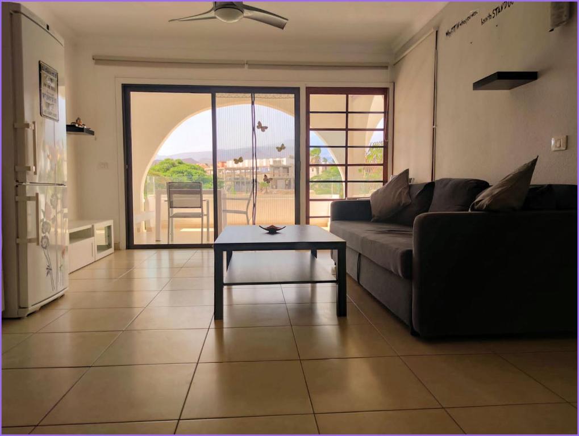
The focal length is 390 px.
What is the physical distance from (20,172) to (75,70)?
3.23 metres

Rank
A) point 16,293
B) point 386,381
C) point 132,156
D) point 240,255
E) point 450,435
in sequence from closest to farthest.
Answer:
1. point 450,435
2. point 386,381
3. point 16,293
4. point 240,255
5. point 132,156

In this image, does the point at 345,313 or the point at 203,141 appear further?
the point at 203,141

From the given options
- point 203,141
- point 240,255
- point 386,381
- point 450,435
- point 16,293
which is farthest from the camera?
point 203,141

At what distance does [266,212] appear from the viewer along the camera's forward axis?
18.0ft

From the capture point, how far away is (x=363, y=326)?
2225mm

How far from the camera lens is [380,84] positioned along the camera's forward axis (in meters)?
5.34

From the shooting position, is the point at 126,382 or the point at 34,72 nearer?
the point at 126,382

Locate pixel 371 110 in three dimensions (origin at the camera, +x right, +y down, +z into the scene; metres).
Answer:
(1.13, -1.49, 5.43)

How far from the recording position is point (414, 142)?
466 centimetres

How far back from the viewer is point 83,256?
4.01m

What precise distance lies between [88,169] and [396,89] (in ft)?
13.6

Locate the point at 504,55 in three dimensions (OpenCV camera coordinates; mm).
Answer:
(1611, -1221, 2951)

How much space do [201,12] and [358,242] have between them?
3.13 metres

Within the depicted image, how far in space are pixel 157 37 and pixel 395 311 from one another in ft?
14.8

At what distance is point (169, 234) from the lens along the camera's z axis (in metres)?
5.75

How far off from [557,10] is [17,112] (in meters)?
3.26

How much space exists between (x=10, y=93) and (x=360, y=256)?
2507 millimetres

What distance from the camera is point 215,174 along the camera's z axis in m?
5.33

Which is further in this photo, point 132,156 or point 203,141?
point 203,141

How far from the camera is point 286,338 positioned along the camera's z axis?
2045 mm

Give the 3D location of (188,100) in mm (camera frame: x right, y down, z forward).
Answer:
(-1806, -2117, 7062)

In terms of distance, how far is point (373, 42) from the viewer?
5.20 metres
